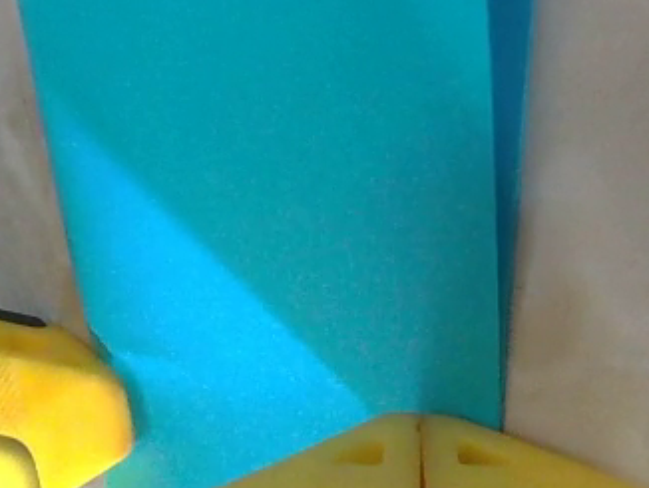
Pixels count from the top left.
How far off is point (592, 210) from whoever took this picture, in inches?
It's about 2.8 inches away.
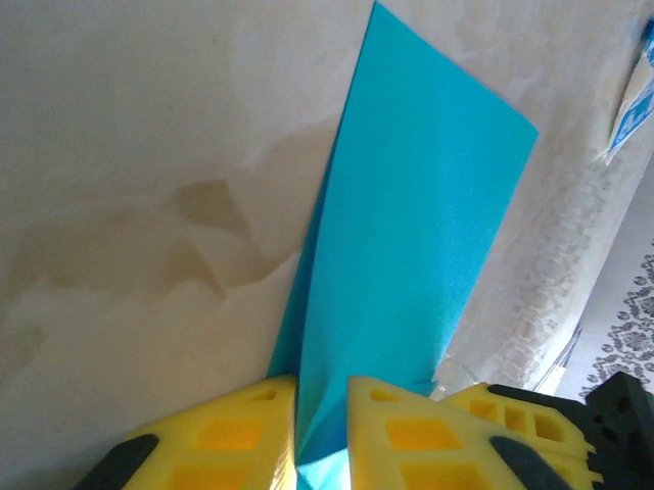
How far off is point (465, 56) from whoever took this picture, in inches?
It's about 3.8 inches away.
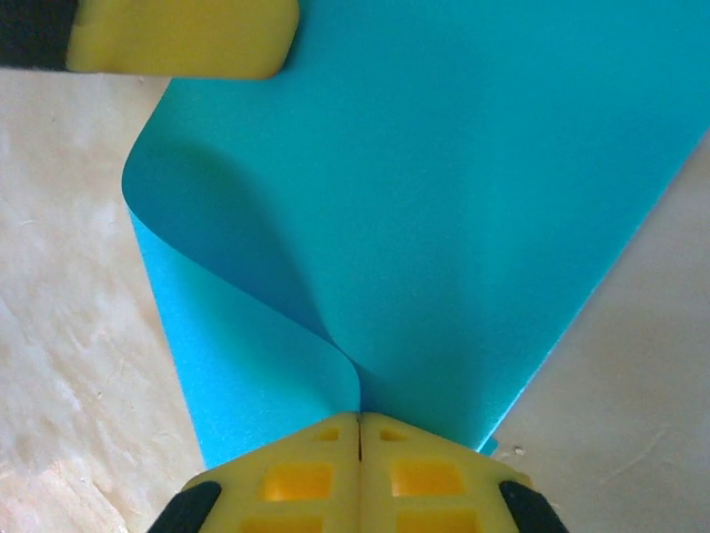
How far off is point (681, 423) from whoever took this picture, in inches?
It's about 2.6 inches away.
